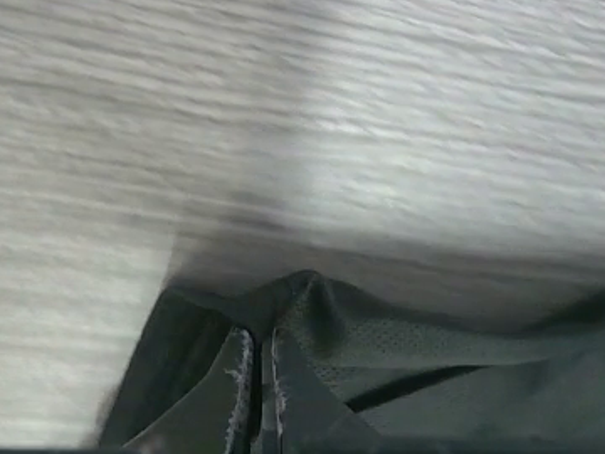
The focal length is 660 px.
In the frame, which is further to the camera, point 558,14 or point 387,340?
point 387,340

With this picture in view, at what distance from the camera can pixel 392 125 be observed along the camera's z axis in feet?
0.55

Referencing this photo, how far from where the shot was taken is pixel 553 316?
0.20m

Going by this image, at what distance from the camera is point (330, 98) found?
0.16 m

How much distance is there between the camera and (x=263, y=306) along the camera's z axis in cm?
17.4

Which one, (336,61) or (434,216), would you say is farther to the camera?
(434,216)

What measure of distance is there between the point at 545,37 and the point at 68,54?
0.11m

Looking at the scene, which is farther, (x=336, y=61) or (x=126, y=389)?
(x=126, y=389)

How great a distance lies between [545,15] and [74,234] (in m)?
0.13

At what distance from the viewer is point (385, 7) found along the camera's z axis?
0.16m

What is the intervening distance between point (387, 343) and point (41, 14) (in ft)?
0.40

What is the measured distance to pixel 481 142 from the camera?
175mm

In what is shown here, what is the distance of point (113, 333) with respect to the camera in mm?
174

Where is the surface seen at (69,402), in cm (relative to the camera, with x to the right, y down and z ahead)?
(-6.5, 4.9, 18.0)

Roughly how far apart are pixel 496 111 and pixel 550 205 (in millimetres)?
34

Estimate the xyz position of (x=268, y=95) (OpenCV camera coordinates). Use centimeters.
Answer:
(-0.8, -3.1, 15.8)

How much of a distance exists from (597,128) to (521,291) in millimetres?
50

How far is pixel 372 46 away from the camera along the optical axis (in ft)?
0.52

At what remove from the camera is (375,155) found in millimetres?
170

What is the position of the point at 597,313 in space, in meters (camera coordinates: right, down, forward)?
(0.091, 0.027, 0.205)
